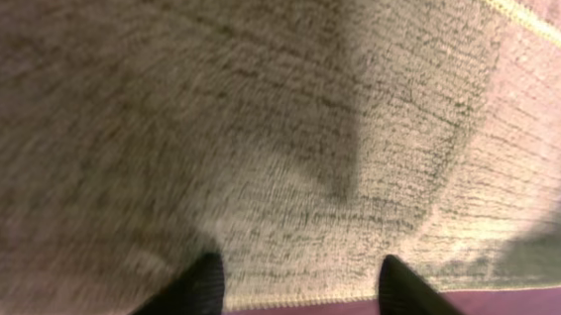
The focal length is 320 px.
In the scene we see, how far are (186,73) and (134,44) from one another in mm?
12

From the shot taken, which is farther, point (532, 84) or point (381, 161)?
point (532, 84)

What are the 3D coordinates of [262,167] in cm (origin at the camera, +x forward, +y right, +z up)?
(9.5, -0.5, -0.3)

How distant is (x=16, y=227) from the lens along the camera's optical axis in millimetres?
73

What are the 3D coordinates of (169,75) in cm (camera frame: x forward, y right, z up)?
(7.4, -2.5, 1.9)

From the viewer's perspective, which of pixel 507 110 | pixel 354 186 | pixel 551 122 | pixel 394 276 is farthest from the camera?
pixel 551 122

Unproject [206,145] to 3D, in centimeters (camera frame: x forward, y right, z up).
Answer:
(8.5, -1.9, 0.3)

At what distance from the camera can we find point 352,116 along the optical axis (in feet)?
0.33

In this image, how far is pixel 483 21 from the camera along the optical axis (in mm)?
111

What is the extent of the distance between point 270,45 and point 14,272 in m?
0.08

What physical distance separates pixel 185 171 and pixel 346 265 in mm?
80

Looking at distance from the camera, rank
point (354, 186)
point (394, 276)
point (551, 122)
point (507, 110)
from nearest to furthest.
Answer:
point (394, 276)
point (354, 186)
point (507, 110)
point (551, 122)

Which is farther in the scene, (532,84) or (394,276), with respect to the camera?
(532,84)

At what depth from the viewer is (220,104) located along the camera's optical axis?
8.2 centimetres

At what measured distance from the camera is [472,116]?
0.422 ft

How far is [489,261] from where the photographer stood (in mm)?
190

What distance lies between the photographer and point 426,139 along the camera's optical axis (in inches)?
4.82

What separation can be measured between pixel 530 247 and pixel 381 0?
219 millimetres

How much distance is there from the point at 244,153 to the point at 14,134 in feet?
0.16

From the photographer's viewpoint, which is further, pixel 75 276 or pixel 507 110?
pixel 507 110

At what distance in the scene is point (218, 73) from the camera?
79 mm

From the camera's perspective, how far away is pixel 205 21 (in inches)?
2.87

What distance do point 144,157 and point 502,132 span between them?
0.15m
